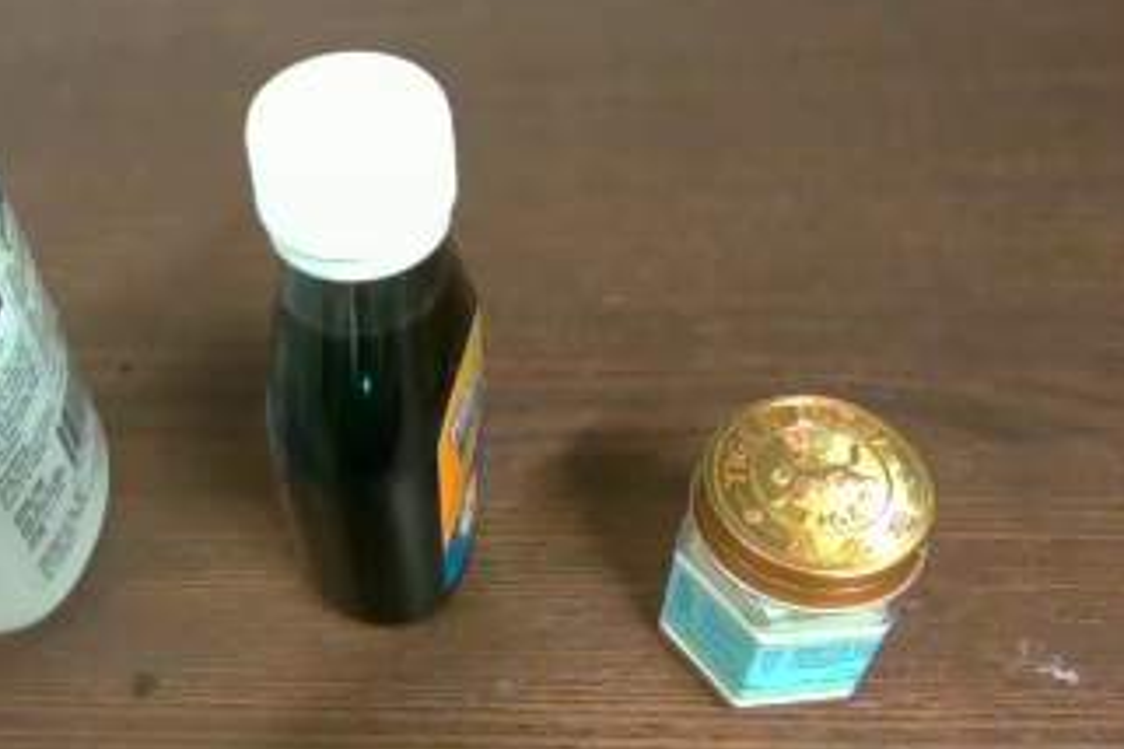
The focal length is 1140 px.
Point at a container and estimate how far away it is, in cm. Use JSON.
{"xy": [796, 568], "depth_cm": 18.6}
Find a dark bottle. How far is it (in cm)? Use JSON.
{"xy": [351, 155], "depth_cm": 16.2}
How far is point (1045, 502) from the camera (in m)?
0.25
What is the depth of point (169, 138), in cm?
34.7
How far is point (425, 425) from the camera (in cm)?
19.3
